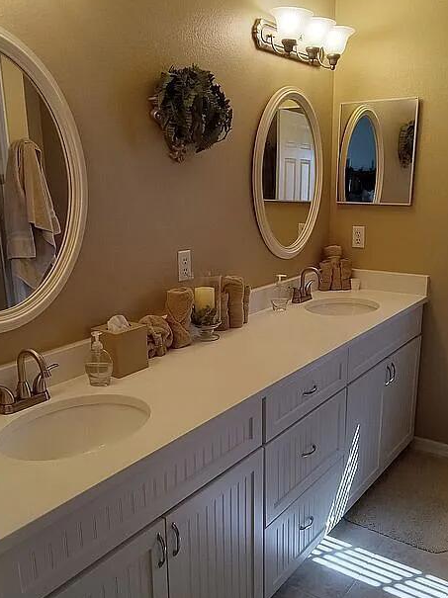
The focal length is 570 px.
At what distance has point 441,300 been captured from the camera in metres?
2.85

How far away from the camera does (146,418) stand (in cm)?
151

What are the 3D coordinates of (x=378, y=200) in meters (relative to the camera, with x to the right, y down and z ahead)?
(0.79, -0.50, 2.94)

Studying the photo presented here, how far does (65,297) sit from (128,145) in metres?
0.54

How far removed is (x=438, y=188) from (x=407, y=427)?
1215mm

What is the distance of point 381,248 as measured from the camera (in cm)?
299

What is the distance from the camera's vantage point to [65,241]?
1707mm

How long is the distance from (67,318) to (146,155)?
62cm

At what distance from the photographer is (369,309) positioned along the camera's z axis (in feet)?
9.07

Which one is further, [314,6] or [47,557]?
[314,6]

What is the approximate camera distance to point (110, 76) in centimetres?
180

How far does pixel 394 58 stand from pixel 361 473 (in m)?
1.96

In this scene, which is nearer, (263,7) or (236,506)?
(236,506)

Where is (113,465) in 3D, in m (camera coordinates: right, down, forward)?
(-0.24, 0.36, 1.21)

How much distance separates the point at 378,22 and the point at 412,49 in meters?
0.23

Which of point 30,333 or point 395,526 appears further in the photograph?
point 395,526

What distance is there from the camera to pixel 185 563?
1.43 metres

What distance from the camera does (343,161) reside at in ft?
9.93

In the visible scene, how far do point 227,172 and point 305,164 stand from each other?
0.64 m

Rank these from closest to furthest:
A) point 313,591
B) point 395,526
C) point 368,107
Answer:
point 313,591
point 395,526
point 368,107

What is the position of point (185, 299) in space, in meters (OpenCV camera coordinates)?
(-0.14, 0.00, 2.02)

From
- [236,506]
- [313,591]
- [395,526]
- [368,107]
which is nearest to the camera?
[236,506]

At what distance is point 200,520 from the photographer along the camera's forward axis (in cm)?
146
